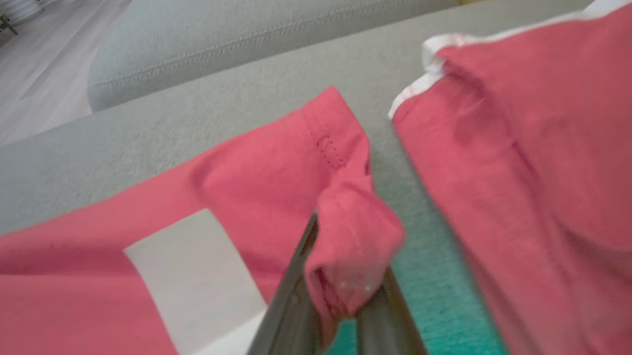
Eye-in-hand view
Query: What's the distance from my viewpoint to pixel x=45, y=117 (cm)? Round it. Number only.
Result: 117
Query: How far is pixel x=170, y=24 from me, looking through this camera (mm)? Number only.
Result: 409
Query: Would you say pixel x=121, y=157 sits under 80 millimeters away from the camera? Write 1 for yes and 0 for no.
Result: 0
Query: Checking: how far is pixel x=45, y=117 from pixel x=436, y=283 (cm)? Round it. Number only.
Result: 156
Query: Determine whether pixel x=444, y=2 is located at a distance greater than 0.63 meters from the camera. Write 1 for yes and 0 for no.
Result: 0
